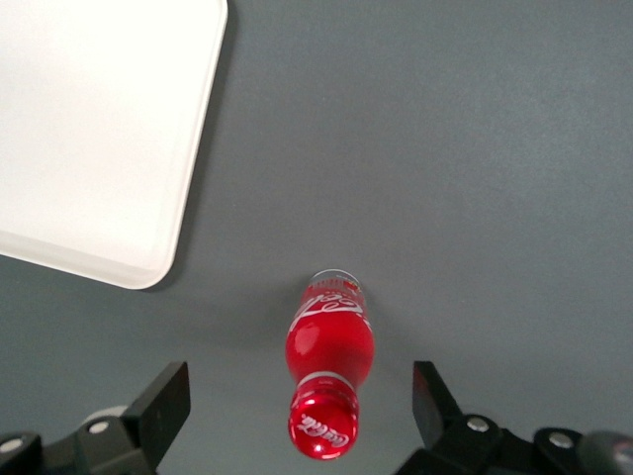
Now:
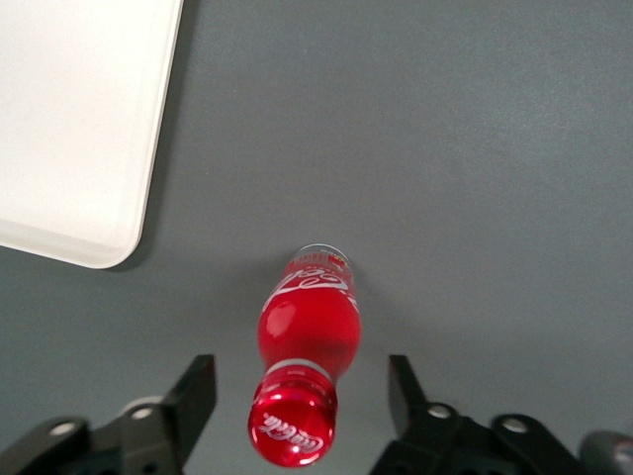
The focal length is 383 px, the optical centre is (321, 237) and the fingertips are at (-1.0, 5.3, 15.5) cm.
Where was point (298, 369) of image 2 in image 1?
[327, 379]
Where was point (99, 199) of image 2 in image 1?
[137, 227]
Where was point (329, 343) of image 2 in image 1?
[350, 359]
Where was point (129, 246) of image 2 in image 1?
[163, 270]
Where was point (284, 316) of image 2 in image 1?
[310, 335]
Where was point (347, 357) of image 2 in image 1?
[364, 370]
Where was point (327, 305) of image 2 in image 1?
[347, 326]
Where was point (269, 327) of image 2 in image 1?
[297, 344]
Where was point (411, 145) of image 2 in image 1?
[418, 182]
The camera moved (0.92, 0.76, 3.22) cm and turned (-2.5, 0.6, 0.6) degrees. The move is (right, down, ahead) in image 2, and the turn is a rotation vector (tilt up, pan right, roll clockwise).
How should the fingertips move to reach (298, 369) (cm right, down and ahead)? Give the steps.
Match in image 1: (327, 379)
Lens distortion: small
With the camera's turn undone = (327, 379) rotated by (2.5, -0.6, -0.6) degrees = (324, 360)
Disparity in x = 324 - 298 = 26 px
Pixels from centre = 324 - 321 = 3 px
Depth = (focal length · move right - pixels from centre · move ahead) / disparity = (383 · 0.92 - 3 · 3.22) / 26 = (352.36 - 9.66) / 26 = 342.7 / 26 = 13.2 cm
Right of the camera = (x - centre x) · depth / focal length = (298 - 321) · 13.2 / 383 = -0.8 cm
Down from the camera = (y - centre y) · depth / focal length = (369 - 237) · 13.2 / 383 = 4.5 cm
From the fingertips = (right, down, depth) - fingertips = (-0.8, 4.5, 13.2) - (-1.0, 5.3, 15.5) = (0.2, -0.8, -2.3) cm
Between the fingers? maybe
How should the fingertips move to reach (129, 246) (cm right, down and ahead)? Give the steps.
Match in image 1: (163, 270)
Lens distortion: small
With the camera's turn undone = (163, 270) rotated by (2.5, -0.6, -0.6) degrees = (159, 255)
Disparity in x = 159 - 129 = 30 px
Pixels from centre = 159 - 321 = -162 px
Depth = (focal length · move right - pixels from centre · move ahead) / disparity = (383 · 0.92 - (-162) · 3.22) / 30 = (352.36 - (-521.64)) / 30 = 874 / 30 = 29.1 cm
Right of the camera = (x - centre x) · depth / focal length = (129 - 321) · 29.1 / 383 = -14.6 cm
Down from the camera = (y - centre y) · depth / focal length = (246 - 237) · 29.1 / 383 = 0.7 cm
From the fingertips = (right, down, depth) - fingertips = (-14.6, 0.7, 29.1) - (-1.0, 5.3, 15.5) = (-13.6, -4.6, 13.6) cm
Between the fingers? no
